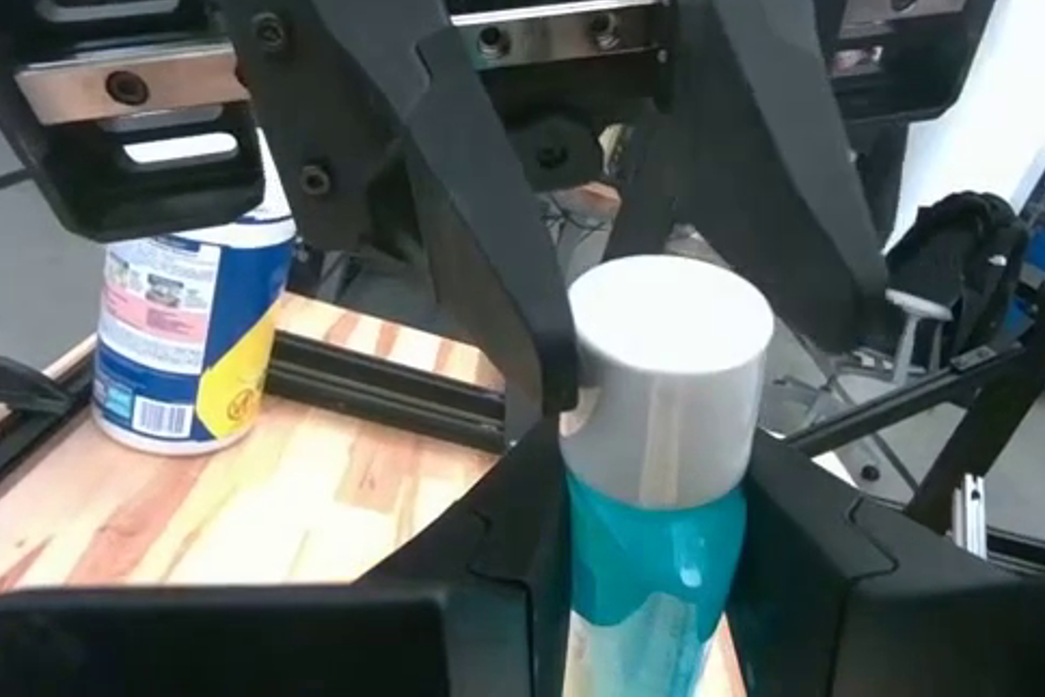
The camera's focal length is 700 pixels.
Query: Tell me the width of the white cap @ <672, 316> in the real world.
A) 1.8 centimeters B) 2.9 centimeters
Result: A
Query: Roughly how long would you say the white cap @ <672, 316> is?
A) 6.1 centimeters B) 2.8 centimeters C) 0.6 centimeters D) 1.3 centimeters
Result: B
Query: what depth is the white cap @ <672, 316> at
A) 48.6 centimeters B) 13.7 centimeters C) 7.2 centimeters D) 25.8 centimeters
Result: C
